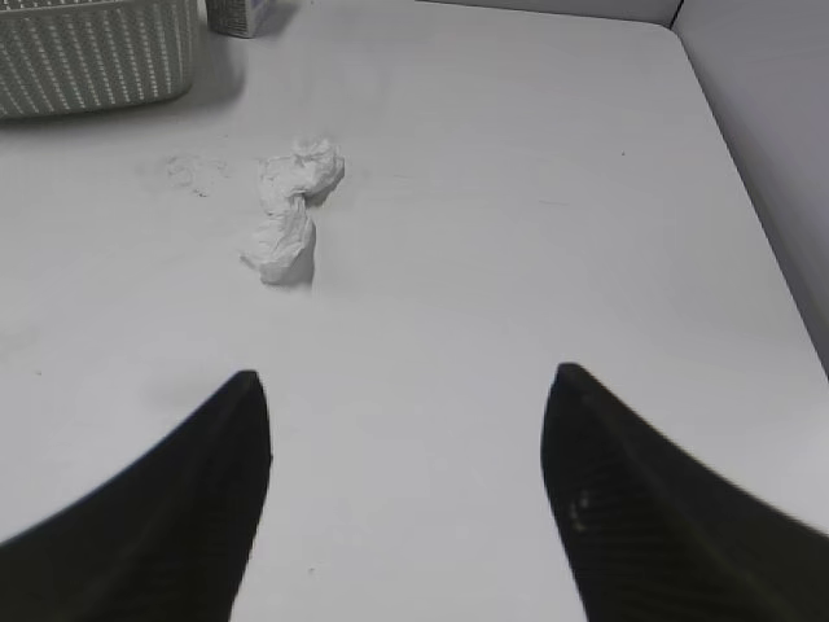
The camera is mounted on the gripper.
**Question:** How should I move — left/right, up/down — so the gripper aims at the basket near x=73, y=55?
**Answer:** 22.7cm to the left, 3.6cm up

**Question:** How far must the jaws travel forward to reach the level of the basket?
**Answer:** Approximately 37.7cm

